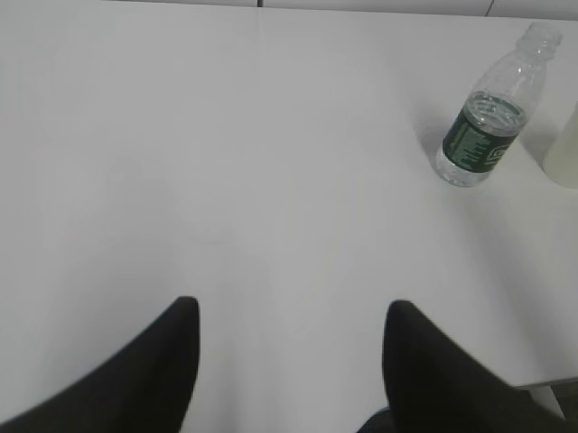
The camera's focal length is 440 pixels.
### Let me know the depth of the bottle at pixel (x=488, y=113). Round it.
The picture puts the bottle at pixel (x=488, y=113) at a depth of 42 cm.

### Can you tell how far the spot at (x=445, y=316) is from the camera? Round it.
The estimated depth of the spot at (x=445, y=316) from the camera is 38 cm.

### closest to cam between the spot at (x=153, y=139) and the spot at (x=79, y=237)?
When the spot at (x=153, y=139) and the spot at (x=79, y=237) are compared by distance to the camera, the closer is the spot at (x=79, y=237).

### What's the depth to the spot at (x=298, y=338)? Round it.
The distance from the camera to the spot at (x=298, y=338) comes out to 35 cm.

